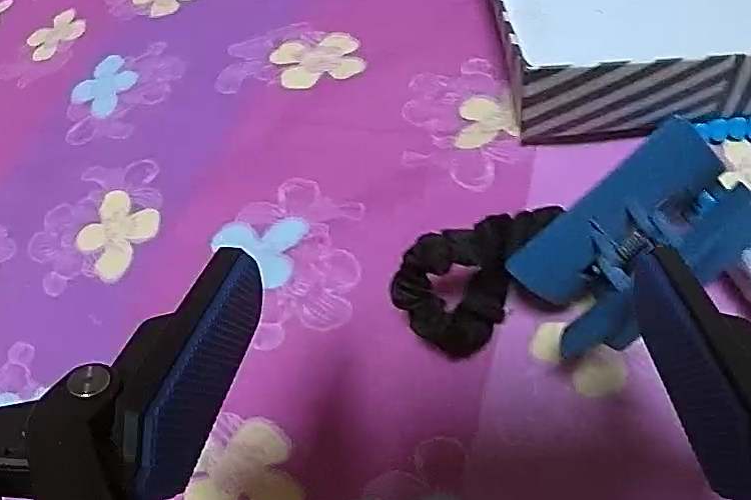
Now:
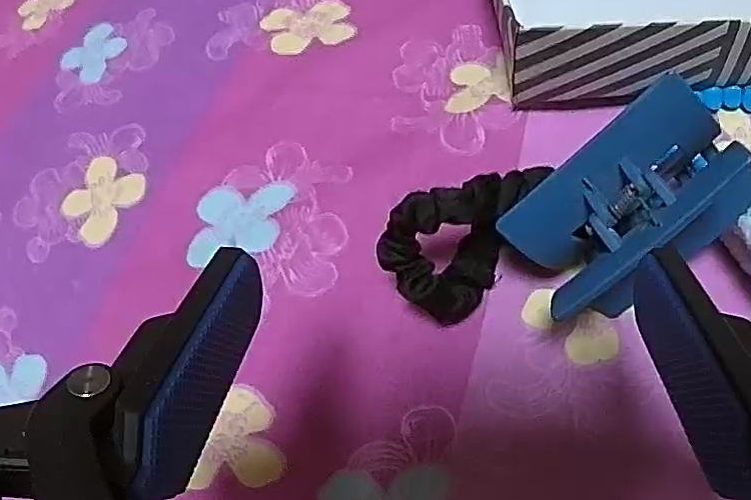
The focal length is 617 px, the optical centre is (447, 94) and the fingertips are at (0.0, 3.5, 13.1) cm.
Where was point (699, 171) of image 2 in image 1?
[705, 209]
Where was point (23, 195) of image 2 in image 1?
[38, 229]
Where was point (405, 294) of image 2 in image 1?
[416, 330]
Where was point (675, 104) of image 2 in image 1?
[681, 146]
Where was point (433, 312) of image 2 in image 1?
[444, 347]
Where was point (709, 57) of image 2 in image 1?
[714, 91]
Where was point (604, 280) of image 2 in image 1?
[612, 318]
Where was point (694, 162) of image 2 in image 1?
[700, 200]
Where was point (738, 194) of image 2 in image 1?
[743, 231]
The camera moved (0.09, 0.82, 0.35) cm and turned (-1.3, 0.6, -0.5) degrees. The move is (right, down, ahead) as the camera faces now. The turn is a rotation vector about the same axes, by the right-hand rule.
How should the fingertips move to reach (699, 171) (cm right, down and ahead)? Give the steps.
Match in image 1: (705, 209)
Lens distortion: too large to triangulate
Depth ≈ 14.9 cm
Right of the camera ≈ 6.5 cm
Down from the camera ≈ 2.0 cm
From the fingertips = (right, down, depth) − fingertips = (6.5, 2.0, 14.9) − (0.0, 3.5, 13.1) = (6.5, -1.5, 1.8) cm
Between the fingers? no
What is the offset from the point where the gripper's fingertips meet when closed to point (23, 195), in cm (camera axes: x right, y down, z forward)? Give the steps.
Match in image 1: (38, 229)
Lens distortion: too large to triangulate
Depth ≈ 20.9 cm
Right of the camera ≈ -17.6 cm
Down from the camera ≈ 4.2 cm
From the fingertips = (right, down, depth) − fingertips = (-17.6, 4.2, 20.9) − (0.0, 3.5, 13.1) = (-17.6, 0.7, 7.8) cm
Between the fingers? no
